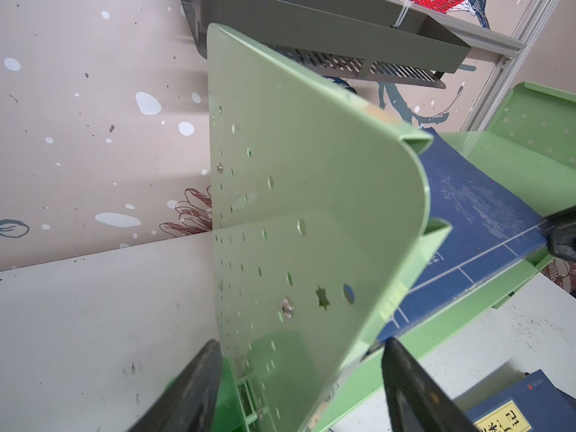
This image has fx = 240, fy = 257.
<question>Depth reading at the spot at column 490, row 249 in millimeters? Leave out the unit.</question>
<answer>133</answer>
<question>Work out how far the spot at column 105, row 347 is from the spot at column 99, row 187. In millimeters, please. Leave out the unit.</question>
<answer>228</answer>
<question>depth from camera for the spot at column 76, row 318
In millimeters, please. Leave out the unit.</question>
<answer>368</answer>
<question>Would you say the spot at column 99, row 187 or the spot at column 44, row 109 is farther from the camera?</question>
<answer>spot at column 99, row 187</answer>
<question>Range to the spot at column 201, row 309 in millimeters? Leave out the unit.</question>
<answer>402</answer>
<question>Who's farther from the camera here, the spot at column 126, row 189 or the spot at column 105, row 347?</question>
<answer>spot at column 126, row 189</answer>
